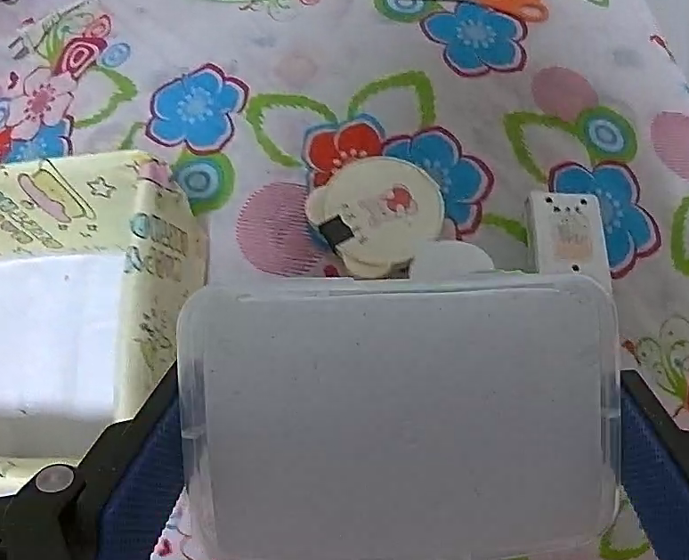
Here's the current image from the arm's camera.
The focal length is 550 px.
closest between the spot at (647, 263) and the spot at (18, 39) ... spot at (647, 263)
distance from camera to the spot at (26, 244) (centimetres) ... 29
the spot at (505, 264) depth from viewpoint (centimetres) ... 31
